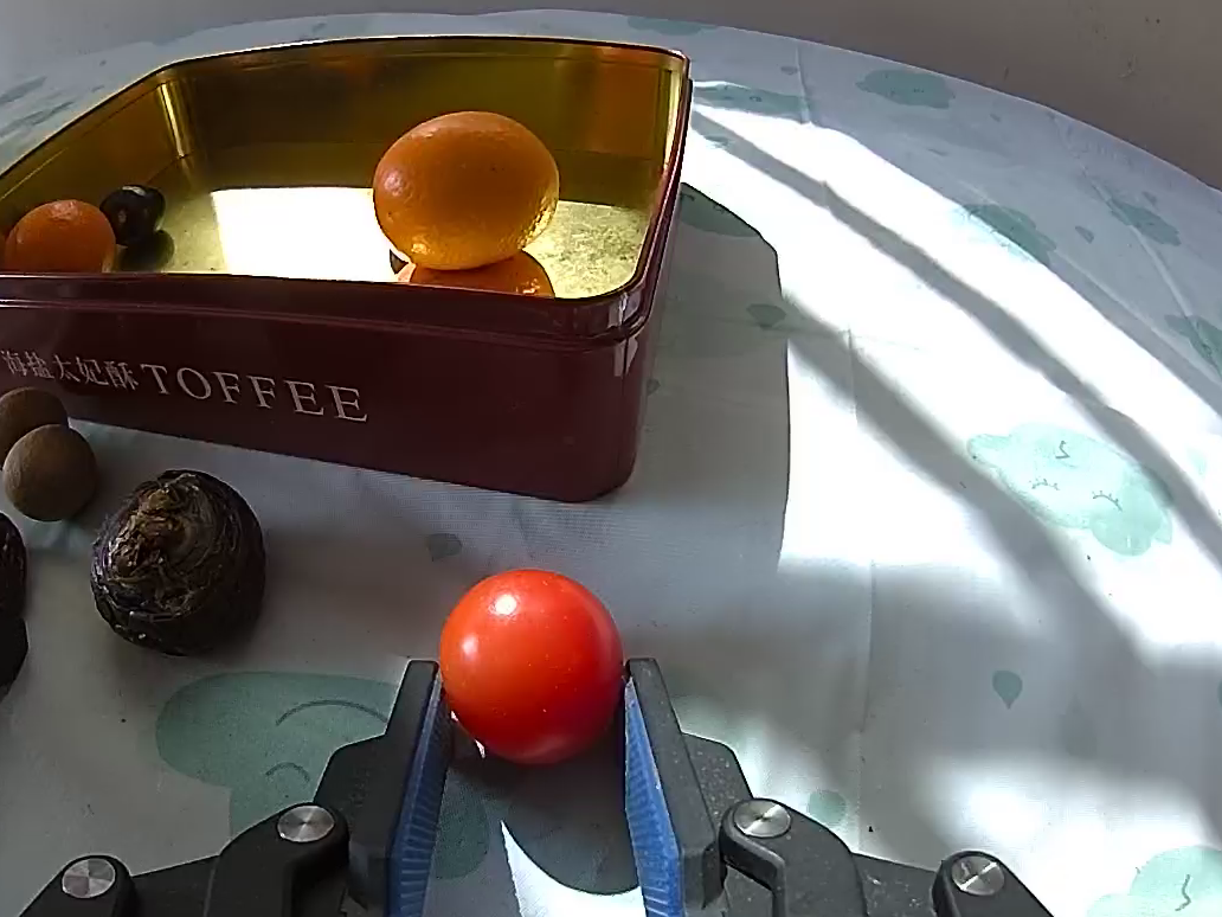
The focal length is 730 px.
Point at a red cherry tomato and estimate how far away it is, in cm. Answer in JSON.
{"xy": [532, 648], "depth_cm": 10.5}
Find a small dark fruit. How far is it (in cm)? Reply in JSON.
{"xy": [177, 574], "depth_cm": 12.4}
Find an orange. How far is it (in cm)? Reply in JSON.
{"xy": [465, 188], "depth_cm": 14.0}
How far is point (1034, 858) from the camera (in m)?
0.100
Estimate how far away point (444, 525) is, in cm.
15.5
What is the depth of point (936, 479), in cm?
15.9
